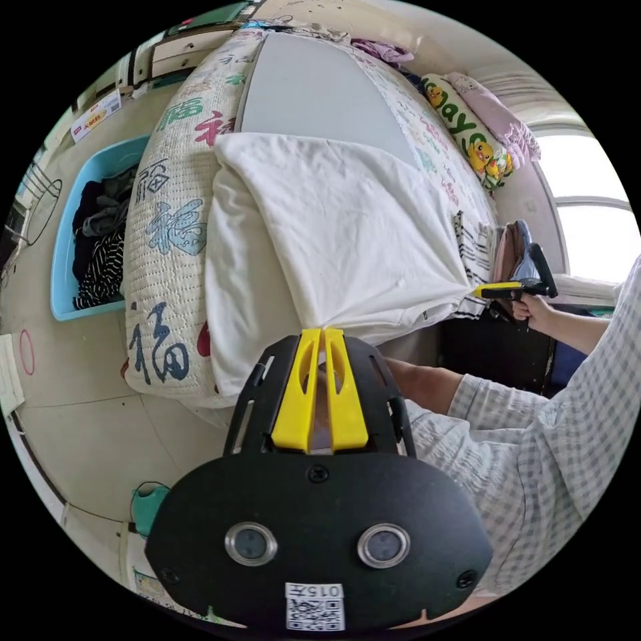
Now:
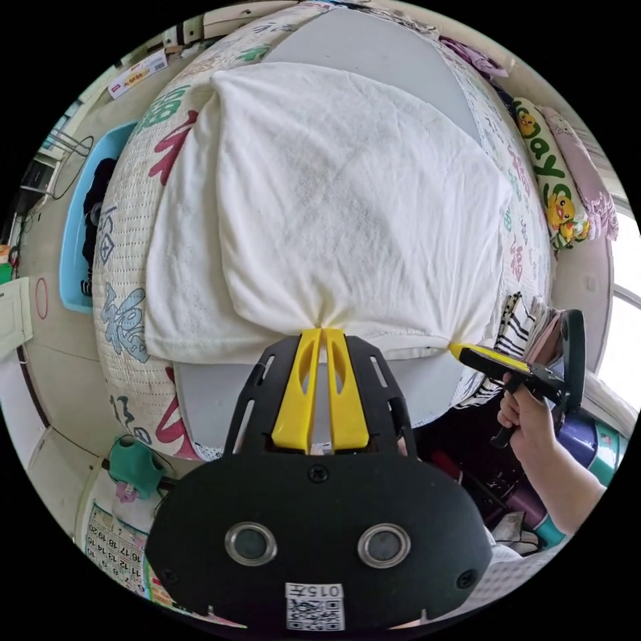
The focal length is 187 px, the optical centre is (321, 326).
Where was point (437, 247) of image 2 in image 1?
[385, 171]
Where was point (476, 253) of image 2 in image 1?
[412, 177]
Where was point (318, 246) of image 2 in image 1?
[322, 166]
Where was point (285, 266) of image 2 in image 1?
[307, 174]
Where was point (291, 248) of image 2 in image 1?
[308, 167]
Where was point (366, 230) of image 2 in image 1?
[344, 160]
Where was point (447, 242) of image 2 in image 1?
[390, 169]
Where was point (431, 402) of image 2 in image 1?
[430, 289]
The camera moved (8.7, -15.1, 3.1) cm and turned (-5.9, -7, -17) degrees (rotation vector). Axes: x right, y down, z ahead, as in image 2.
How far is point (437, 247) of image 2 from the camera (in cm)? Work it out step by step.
Same point in image 1: (385, 171)
Lens distortion: too large to triangulate
Depth by eye ≈ 16.0 cm
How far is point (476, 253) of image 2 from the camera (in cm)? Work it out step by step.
Same point in image 1: (412, 177)
Lens distortion: too large to triangulate
Depth by eye ≈ 18.3 cm
